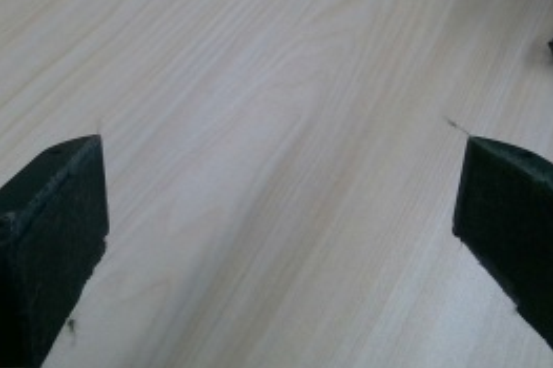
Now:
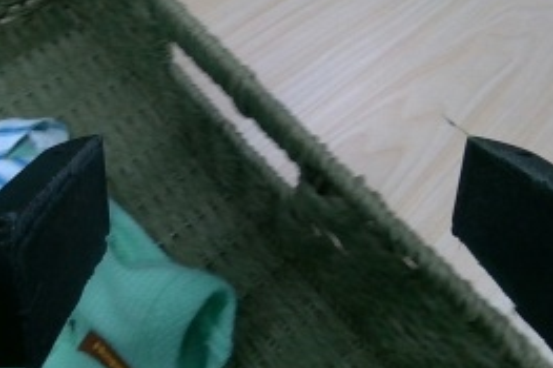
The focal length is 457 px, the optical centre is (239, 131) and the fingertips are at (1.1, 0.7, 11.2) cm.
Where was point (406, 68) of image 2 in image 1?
[173, 158]
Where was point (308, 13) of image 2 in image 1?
[49, 106]
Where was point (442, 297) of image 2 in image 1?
out of view
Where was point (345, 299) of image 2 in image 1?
out of view
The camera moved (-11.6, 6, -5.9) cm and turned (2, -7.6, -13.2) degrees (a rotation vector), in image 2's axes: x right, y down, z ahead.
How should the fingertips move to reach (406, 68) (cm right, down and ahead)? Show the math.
Same point in image 1: (173, 158)
Lens distortion: small
Corrected for the turn = (173, 158) rotated by (-2, 7.6, 13.2) degrees = (227, 165)
Parallax in x = 227 − 406 = -179 px
Pixels from centre = 227 − 239 = -12 px
Depth = (focal length × move right − pixels from centre × move ahead) / parallax = (457 × (-11.6) − (-12) × (-5.9)) / (-179) = (-5301.2 − 70.8) / (-179) = -5372 / (-179) = 30.0 cm
Right of the camera = (x − centre x) × depth / focal length = (406 − 239) × 30.0 / 457 = 11.0 cm
Down from the camera = (y − centre y) × depth / focal length = (68 − 131) × 30.0 / 457 = -4.1 cm
Offset = (right, down, depth) − fingertips = (11.0, -4.1, 30.0) − (1.1, 0.7, 11.2) = (9.9, -4.8, 18.8) cm
Is that point where the fingertips would close? no
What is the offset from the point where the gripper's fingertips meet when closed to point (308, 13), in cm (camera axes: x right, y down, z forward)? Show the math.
Same point in image 1: (49, 106)
Lens distortion: small
Corrected for the turn = (49, 106) rotated by (-2, 7.6, 13.2) degrees = (125, 89)
Parallax in x = 125 − 308 = -183 px
Pixels from centre = 125 − 239 = -114 px
Depth = (focal length × move right − pixels from centre × move ahead) / parallax = (457 × (-11.6) − (-114) × (-5.9)) / (-183) = (-5301.2 − 672.6) / (-183) = -5973.8 / (-183) = 32.6 cm
Right of the camera = (x − centre x) × depth / focal length = (308 − 239) × 32.6 / 457 = 4.9 cm
Down from the camera = (y − centre y) × depth / focal length = (13 − 131) × 32.6 / 457 = -8.4 cm
Offset = (right, down, depth) − fingertips = (4.9, -8.4, 32.6) − (1.1, 0.7, 11.2) = (3.8, -9.1, 21.4) cm
Is that point where the fingertips would close? no
